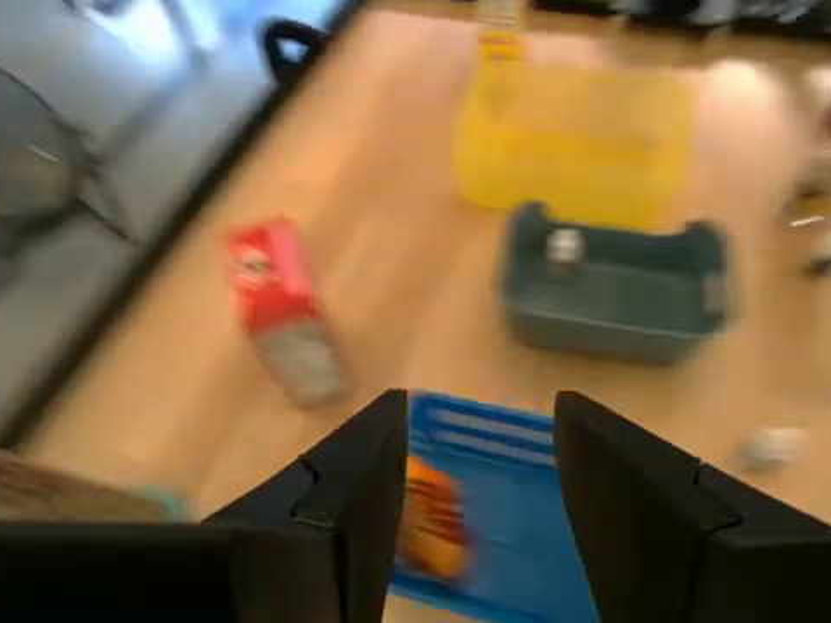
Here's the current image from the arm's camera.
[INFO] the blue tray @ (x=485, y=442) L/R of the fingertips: Right
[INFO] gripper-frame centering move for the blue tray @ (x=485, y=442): 27 millimeters to the right, 145 millimeters down
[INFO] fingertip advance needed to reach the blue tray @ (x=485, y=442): 219 millimeters
